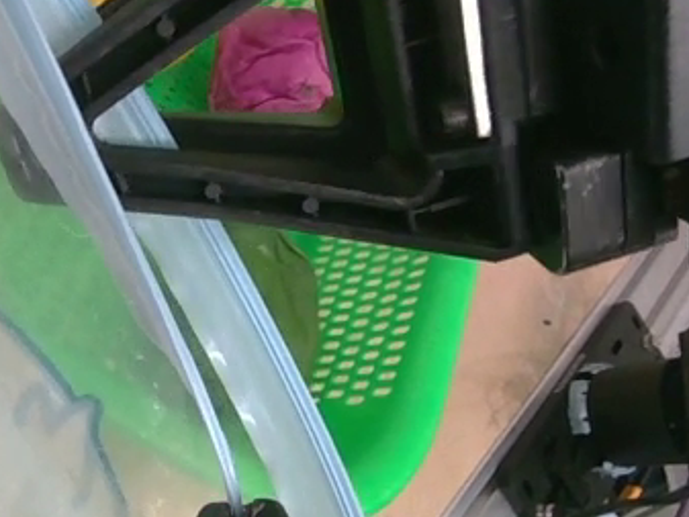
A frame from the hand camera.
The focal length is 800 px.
larger camera distance the point at 681,158 or the point at 606,346 - the point at 606,346
larger camera distance the point at 170,37 or the point at 536,295 - the point at 536,295
camera range to the point at 489,170 - 12.4cm
